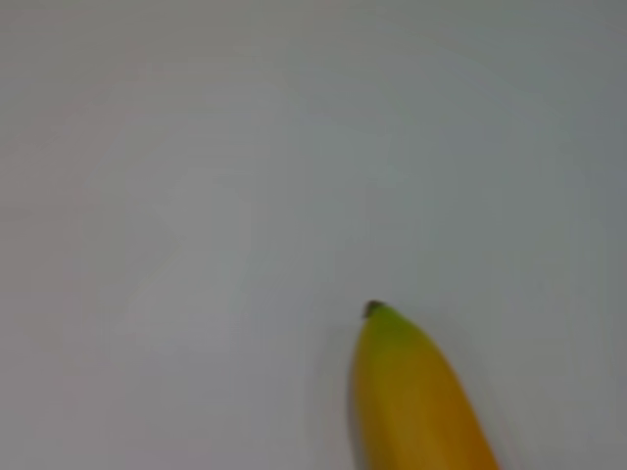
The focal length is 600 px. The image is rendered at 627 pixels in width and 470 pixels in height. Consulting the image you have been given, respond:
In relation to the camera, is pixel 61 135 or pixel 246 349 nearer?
pixel 246 349

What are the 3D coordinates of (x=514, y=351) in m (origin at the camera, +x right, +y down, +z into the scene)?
(0.084, 0.046, 0.244)

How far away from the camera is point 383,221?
0.284 metres

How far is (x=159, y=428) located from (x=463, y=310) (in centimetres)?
13.2

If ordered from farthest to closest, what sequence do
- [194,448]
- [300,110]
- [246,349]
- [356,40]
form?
[356,40] → [300,110] → [246,349] → [194,448]

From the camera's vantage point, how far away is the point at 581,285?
266 mm

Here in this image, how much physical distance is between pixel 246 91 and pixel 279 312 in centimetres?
15.0

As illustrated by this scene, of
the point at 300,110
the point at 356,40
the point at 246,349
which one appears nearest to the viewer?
the point at 246,349

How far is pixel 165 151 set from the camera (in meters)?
0.310

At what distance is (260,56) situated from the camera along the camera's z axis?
1.201 feet

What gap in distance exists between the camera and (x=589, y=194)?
0.987 feet

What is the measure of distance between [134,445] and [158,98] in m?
0.196

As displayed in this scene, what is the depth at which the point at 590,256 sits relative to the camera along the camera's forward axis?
0.277 meters

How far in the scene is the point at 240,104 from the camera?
13.22 inches

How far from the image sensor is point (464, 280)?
0.265 m

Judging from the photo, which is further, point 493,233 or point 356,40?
point 356,40

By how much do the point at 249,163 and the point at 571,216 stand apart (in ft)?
0.527

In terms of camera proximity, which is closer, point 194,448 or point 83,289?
point 194,448

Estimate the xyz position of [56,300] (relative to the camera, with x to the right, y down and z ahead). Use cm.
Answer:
(-10.5, 2.6, 25.3)

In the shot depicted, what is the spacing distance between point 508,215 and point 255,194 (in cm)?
12.3

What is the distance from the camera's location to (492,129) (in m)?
0.329

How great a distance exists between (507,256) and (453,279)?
0.100 feet

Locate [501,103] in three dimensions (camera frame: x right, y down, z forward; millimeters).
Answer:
(111, -77, 344)
